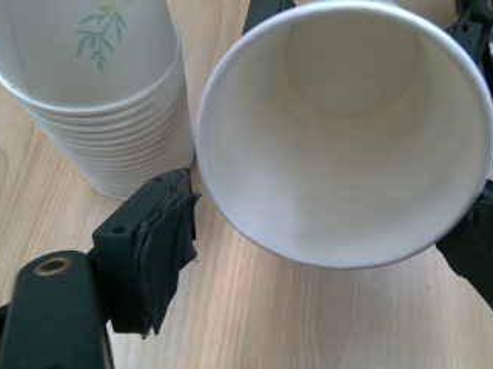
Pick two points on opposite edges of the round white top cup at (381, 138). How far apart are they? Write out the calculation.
Real size ≈ 6.4 cm
Edge pixels: (200, 113), (492, 154)
Size in the image = √((492 - 200)² + (154 - 113)²) = 295 px
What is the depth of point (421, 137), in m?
0.098
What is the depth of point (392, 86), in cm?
11.6
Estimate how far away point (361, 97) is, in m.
0.124
